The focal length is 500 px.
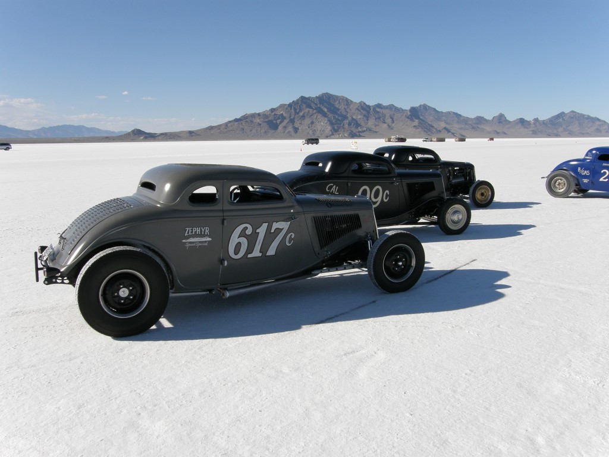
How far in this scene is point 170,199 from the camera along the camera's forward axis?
5.13 metres

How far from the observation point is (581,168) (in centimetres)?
1497

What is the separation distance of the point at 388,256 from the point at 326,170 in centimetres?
399

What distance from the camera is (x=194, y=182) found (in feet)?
17.2

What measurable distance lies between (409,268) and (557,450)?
333 cm

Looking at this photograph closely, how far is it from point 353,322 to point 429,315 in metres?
0.89

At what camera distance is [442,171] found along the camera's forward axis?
14367 mm

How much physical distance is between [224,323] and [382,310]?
178cm

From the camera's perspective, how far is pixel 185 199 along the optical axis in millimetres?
5152

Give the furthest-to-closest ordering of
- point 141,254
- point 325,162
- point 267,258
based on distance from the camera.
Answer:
point 325,162 → point 267,258 → point 141,254

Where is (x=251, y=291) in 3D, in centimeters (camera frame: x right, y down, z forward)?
(-65, 78, 612)

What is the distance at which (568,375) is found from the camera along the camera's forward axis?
406 centimetres

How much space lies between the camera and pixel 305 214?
19.3 ft

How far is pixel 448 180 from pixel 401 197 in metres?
5.01

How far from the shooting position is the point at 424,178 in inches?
404

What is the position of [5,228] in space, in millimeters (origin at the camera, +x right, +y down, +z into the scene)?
(-6145, 6, 10227)

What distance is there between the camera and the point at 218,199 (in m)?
5.30

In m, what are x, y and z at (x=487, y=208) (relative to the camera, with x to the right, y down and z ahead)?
(5.06, -0.55, 13.72)

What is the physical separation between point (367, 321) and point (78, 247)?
299cm

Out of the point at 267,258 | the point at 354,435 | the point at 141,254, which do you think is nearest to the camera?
the point at 354,435

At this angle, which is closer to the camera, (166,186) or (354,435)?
(354,435)

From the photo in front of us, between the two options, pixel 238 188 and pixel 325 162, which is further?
pixel 325 162

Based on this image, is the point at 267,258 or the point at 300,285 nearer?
the point at 267,258
